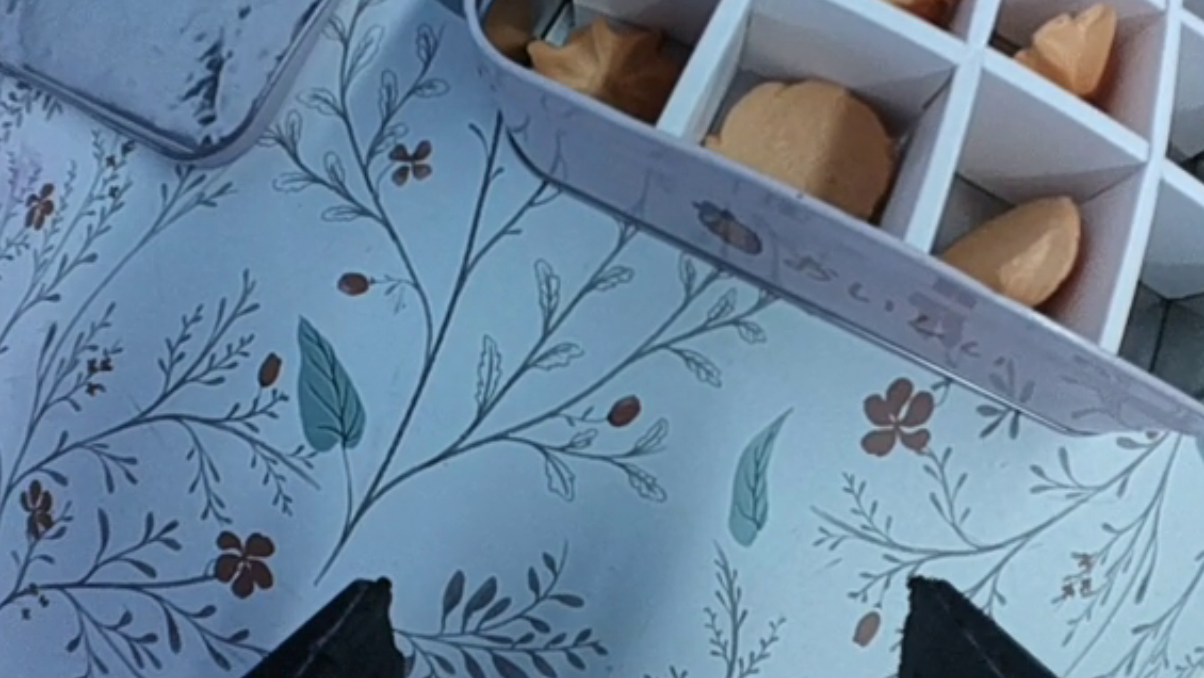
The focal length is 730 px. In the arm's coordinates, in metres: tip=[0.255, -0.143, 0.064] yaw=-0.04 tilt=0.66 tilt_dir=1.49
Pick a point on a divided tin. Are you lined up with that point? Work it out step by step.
Divided tin: pixel (1168, 329)
Where the gripper would land if lowered straight down: (644, 547)
Gap right in the image ~ 0.141 m
Gap up in the image ~ 0.045 m
Image right, in the arm's axes = (cos(yaw), sin(yaw)) = (cos(-0.04), sin(-0.04)) = (0.999, -0.040)
Image up, in the arm's axes = (-sin(yaw), cos(yaw)) = (0.040, 0.999)
Move = gap right * image right + gap up * image up = 0.141 * (0.999, -0.040) + 0.045 * (0.040, 0.999) = (0.143, 0.039) m
New position = tip + move = (0.255, -0.143) + (0.143, 0.039) = (0.398, -0.104) m
Length of the move = sqrt(0.143**2 + 0.039**2) = 0.148 m
Lined up (within 0.02 m)? 0.148 >= 0.02, so no
